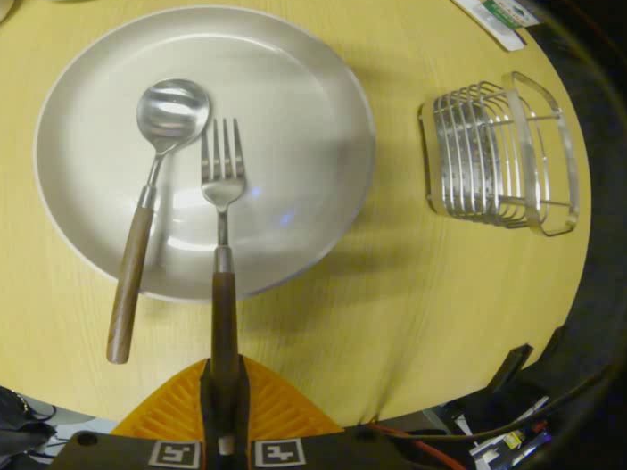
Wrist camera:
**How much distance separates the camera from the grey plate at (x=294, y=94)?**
About 16.9 centimeters.

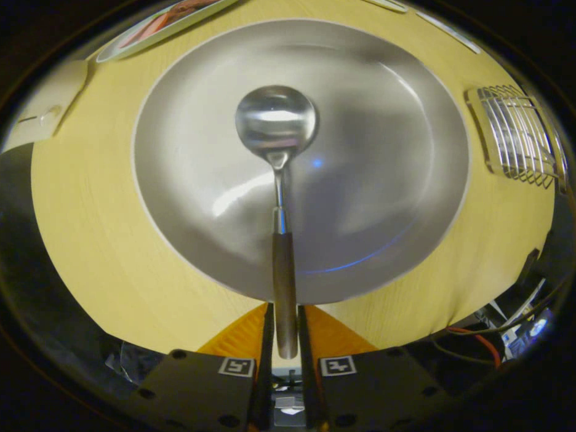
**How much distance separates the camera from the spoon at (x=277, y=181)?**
About 11.5 centimeters.

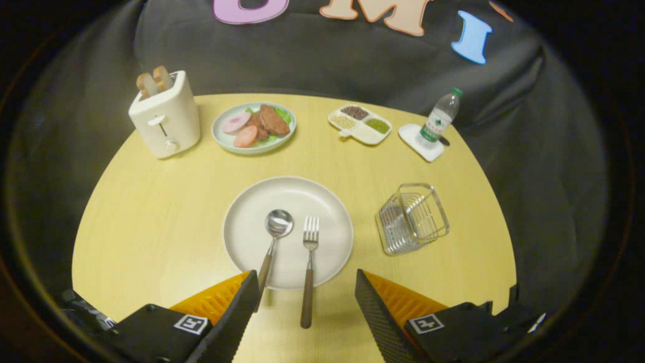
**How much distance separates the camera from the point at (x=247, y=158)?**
About 40.4 centimeters.

